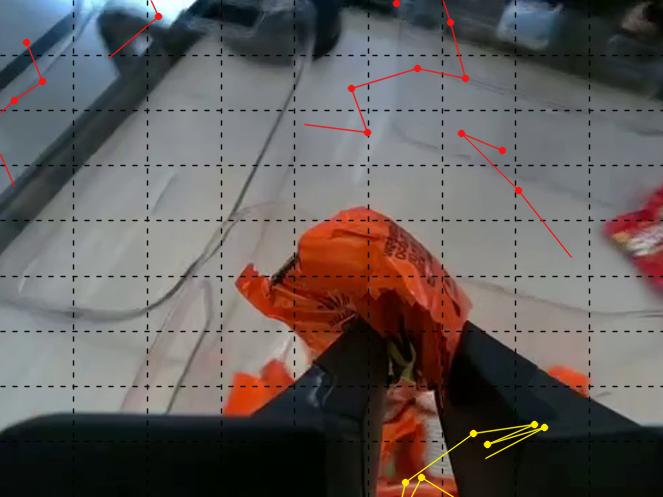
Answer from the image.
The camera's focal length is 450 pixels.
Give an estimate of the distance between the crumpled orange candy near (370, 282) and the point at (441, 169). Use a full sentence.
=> A straight line from the crumpled orange candy near (370, 282) to the point at (441, 169) would be 12.3 inches long.
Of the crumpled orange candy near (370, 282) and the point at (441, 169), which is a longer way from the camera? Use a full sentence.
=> Comparing the point at (441, 169) and the crumpled orange candy near (370, 282), the more distant object is the point at (441, 169).
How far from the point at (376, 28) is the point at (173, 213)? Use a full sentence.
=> Between the point at (173, 213) and the point at (376, 28), the distance is 11.7 inches.
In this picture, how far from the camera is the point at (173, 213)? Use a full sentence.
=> The point at (173, 213) has a depth from the camera of 13.9 inches.
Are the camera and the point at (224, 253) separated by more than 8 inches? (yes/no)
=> Yes
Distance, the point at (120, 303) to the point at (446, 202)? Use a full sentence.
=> The point at (120, 303) and the point at (446, 202) sit about 10.1 inches from each other.
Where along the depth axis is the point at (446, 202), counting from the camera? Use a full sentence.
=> The photo places the point at (446, 202) at a depth of 14.3 inches.
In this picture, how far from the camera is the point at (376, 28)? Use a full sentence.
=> Along the camera's viewing axis, the point at (376, 28) is 18.8 inches out.
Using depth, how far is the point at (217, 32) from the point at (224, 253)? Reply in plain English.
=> Straight-line distance, the point at (217, 32) to the point at (224, 253): 9.5 inches.
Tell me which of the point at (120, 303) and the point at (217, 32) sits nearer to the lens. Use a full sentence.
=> Of the point at (120, 303) and the point at (217, 32), the one in front from the camera's view is the point at (120, 303).
